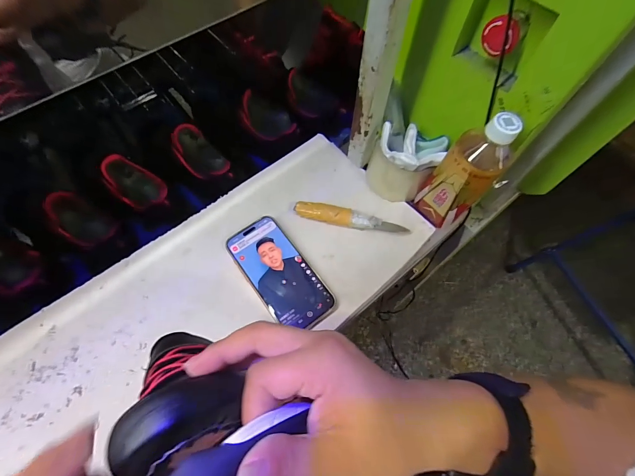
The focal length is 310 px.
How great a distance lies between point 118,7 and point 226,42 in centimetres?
23.7

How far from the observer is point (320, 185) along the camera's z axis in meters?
0.49

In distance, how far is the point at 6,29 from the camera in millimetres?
382

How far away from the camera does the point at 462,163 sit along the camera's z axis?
36.4 centimetres

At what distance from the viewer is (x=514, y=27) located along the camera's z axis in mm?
303

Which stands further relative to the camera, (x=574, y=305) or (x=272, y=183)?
(x=574, y=305)

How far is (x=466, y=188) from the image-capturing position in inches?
14.98

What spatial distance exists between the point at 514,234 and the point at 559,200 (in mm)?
222

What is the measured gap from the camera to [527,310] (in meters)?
1.32

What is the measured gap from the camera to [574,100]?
343 millimetres

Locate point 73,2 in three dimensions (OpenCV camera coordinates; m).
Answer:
(-0.389, -0.375, 0.494)

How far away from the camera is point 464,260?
1.31 m

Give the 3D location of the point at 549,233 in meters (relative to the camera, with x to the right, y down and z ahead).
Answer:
(1.034, -0.021, 1.381)

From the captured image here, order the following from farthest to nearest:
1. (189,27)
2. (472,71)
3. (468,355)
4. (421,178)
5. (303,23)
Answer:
(468,355) > (189,27) > (303,23) > (421,178) > (472,71)

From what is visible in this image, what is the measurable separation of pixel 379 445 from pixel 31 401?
437 mm

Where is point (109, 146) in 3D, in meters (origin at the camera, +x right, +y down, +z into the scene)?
(-0.452, -0.200, 0.675)

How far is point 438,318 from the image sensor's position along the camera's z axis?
122.3 centimetres

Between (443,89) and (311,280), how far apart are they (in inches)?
11.93

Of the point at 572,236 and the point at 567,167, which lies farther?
the point at 572,236

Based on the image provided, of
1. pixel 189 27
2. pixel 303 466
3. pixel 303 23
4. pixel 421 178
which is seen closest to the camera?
pixel 303 466

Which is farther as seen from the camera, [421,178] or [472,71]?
[421,178]

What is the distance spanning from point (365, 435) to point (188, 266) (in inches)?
13.76

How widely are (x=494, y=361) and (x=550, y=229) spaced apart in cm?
65.9
